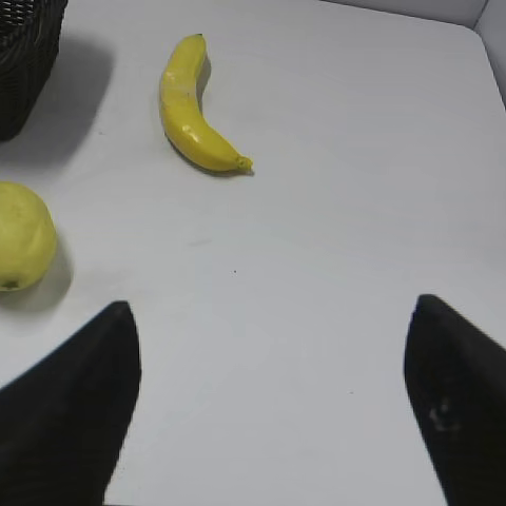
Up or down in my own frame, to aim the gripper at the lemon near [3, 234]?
down
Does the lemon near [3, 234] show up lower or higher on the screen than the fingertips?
higher
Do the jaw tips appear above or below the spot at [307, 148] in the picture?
below
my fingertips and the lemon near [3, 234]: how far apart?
10.9 inches
